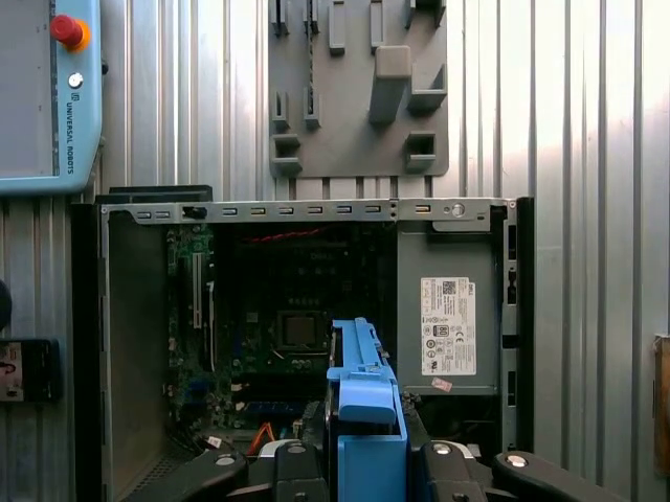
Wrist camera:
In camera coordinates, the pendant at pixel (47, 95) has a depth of 0.466 meters.
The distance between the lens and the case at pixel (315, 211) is 0.315 meters.
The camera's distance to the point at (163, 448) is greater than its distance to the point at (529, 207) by 0.153 meters.
